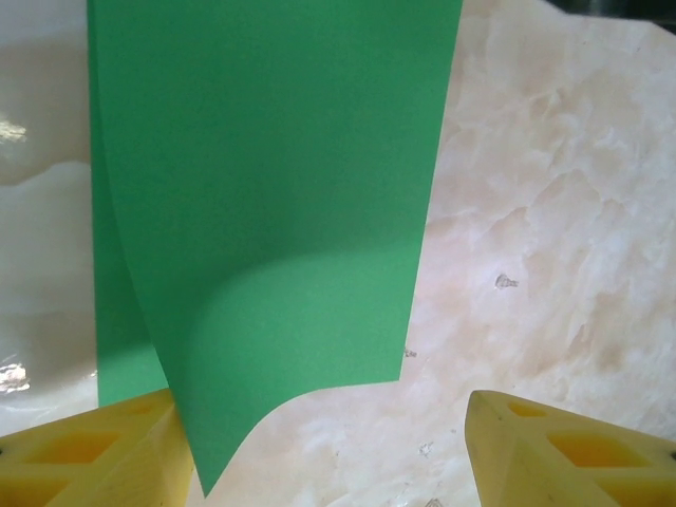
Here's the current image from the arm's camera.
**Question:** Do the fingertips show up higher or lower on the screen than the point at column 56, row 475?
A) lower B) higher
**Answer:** B

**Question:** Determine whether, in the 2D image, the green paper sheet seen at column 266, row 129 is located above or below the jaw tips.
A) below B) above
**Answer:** B

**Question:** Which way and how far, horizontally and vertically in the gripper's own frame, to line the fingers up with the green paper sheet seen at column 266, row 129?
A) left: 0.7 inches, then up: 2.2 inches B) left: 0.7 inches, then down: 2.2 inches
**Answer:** A

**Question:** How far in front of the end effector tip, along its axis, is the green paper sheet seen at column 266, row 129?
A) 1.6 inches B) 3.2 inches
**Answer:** A

